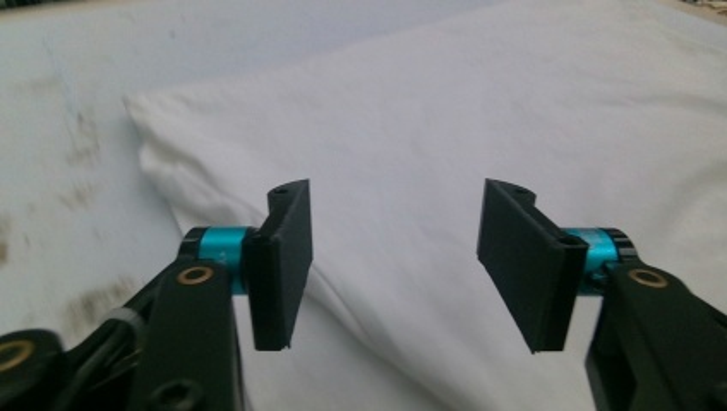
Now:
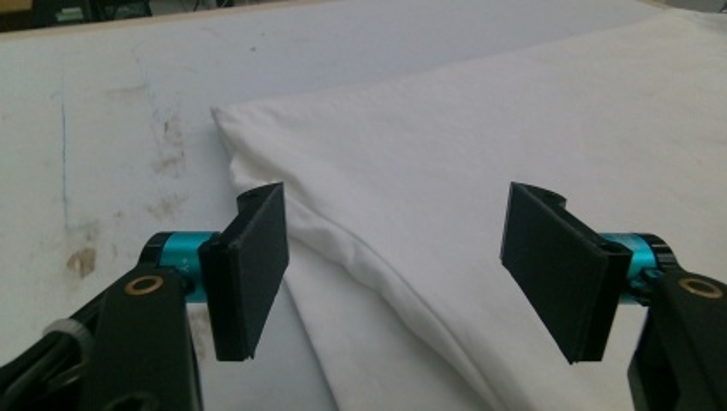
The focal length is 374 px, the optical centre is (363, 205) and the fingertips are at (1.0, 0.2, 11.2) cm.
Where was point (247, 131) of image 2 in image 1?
[156, 118]
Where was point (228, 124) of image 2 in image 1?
[136, 112]
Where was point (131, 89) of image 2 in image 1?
[42, 81]
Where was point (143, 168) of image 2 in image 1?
[55, 160]
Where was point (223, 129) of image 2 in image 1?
[132, 117]
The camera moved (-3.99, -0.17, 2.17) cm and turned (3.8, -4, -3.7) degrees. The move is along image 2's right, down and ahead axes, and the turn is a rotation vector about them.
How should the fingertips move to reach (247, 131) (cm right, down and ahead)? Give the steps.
In image 1: (156, 118)
Lens distortion: small
Without the rotation = (156, 118) rotated by (-3.8, 4, 3.7) degrees = (196, 135)
Parallax in x = 196 − 247 = -51 px
Pixels from centre = 196 − 363 = -167 px
Depth = (focal length × move right − pixels from centre × move ahead) / parallax = (374 × (-3.99) − (-167) × 2.17) / (-51) = (-1492.26 − (-362.39)) / (-51) = -1129.87 / (-51) = 22.2 cm
Right of the camera = (x − centre x) × depth / focal length = (247 − 363) × 22.2 / 374 = -6.9 cm
Down from the camera = (y − centre y) × depth / focal length = (131 − 205) × 22.2 / 374 = -4.4 cm
Offset = (right, down, depth) − fingertips = (-6.9, -4.4, 22.2) − (1.0, 0.2, 11.2) = (-7.9, -4.6, 11.0) cm
Between the fingers? no
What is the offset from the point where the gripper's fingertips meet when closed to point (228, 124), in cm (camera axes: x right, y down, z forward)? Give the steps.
In image 1: (136, 112)
Lens distortion: small
Without the rotation = (136, 112) rotated by (-3.8, 4, 3.7) degrees = (179, 128)
Parallax in x = 179 − 228 = -49 px
Pixels from centre = 179 − 363 = -184 px
Depth = (focal length × move right − pixels from centre × move ahead) / parallax = (374 × (-3.99) − (-184) × 2.17) / (-49) = (-1492.26 − (-399.28)) / (-49) = -1092.98 / (-49) = 22.3 cm
Right of the camera = (x − centre x) × depth / focal length = (228 − 363) × 22.3 / 374 = -8.0 cm
Down from the camera = (y − centre y) × depth / focal length = (124 − 205) × 22.3 / 374 = -4.8 cm
Offset = (right, down, depth) − fingertips = (-8.0, -4.8, 22.3) − (1.0, 0.2, 11.2) = (-9.0, -5.0, 11.1) cm
Between the fingers? no
